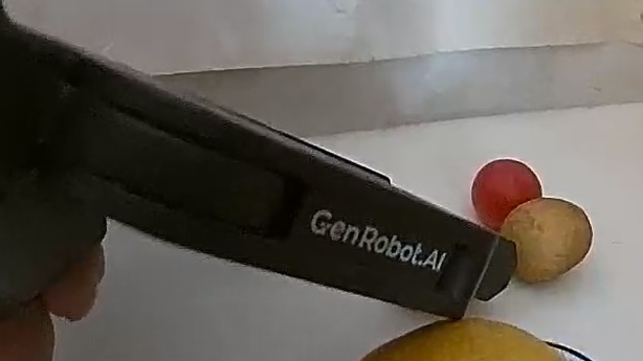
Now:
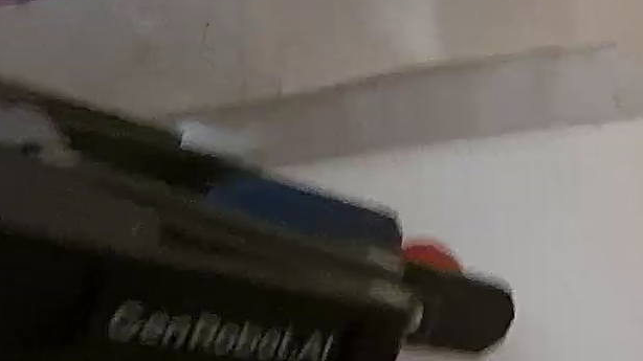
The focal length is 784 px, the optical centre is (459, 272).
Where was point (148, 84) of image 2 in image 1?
[277, 43]
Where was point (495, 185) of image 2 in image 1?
[528, 143]
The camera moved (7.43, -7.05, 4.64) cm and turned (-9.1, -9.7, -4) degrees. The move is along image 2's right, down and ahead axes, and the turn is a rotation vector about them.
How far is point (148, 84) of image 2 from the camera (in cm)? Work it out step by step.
Same point in image 1: (277, 43)
Lens distortion: too large to triangulate
Depth ≈ 20.3 cm
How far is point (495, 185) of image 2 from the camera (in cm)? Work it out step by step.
Same point in image 1: (528, 143)
Lens distortion: small
With the camera's turn undone = (528, 143) rotated by (9.1, 9.7, 4) degrees = (685, 14)
Disparity in x = 685 − 495 = 190 px
Pixels from centre = 685 − 459 = 226 px
Depth = (focal length × move right − pixels from centre × move ahead) ÷ disparity = (784 × 7.43 − 226 × 4.64) ÷ 190 = (5825.12 − 1048.64) ÷ 190 = 4776.48 ÷ 190 = 25.1 cm
